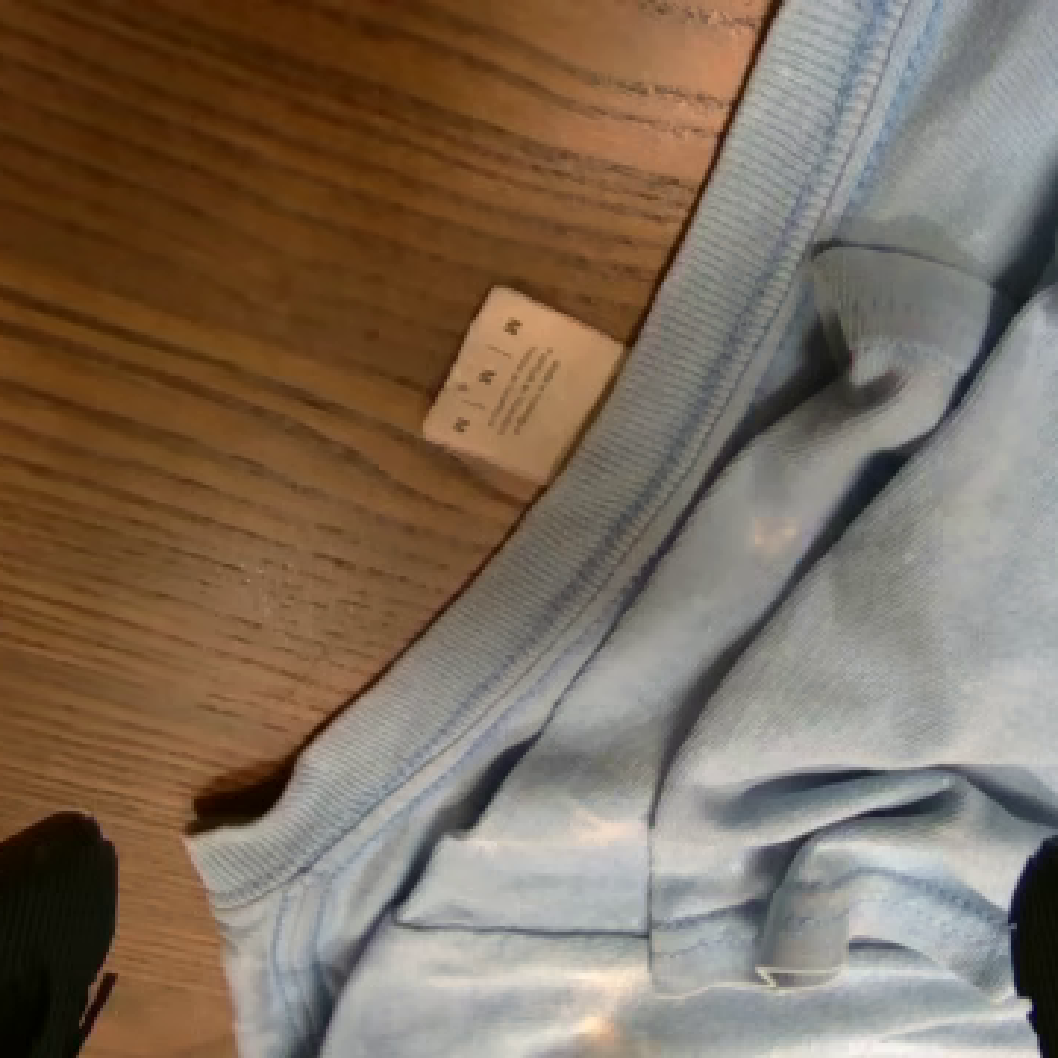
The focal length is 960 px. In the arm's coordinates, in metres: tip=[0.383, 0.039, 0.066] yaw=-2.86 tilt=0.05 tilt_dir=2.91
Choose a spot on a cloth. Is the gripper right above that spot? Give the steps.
Cloth: at (1000, 559)
Where the gripper would land: (548, 534)
Offset right in the picture ≈ 0.069 m
Offset up in the picture ≈ 0.004 m
Picture right, in the arm's axes = (cos(yaw), sin(yaw)) = (cos(-2.86), sin(-2.86)) = (-0.961, -0.278)
Picture up, in the arm's axes = (-sin(yaw), cos(yaw)) = (0.278, -0.961)
Move = offset right × picture right + offset up × picture up = 0.069 × (-0.961, -0.278) + 0.004 × (0.278, -0.961) = (-0.065, -0.023) m
New position = tip + move = (0.383, 0.039) + (-0.065, -0.023) = (0.318, 0.016) m
Distance to move = √((-0.065)² + (-0.023)²) = 0.069 m
Lined up (within 0.02 m)? 0.069 ≥ 0.02, so no
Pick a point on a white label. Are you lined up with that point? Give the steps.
White label: at (539, 362)
Where the gripper would land: (548, 534)
Offset right in the picture ≈ -0.001 m
Offset up in the picture ≈ 0.029 m
Picture right, in the arm's axes = (cos(yaw), sin(yaw)) = (cos(-2.86), sin(-2.86)) = (-0.961, -0.278)
Picture up, in the arm's axes = (-sin(yaw), cos(yaw)) = (0.278, -0.961)
Move = offset right × picture right + offset up × picture up = -0.001 × (-0.961, -0.278) + 0.029 × (0.278, -0.961) = (0.009, -0.028) m
New position = tip + move = (0.383, 0.039) + (0.009, -0.028) = (0.392, 0.011) m
Distance to move = √(0.009² + (-0.028)²) = 0.029 m
Lined up (within 0.02 m)? 0.029 ≥ 0.02, so no
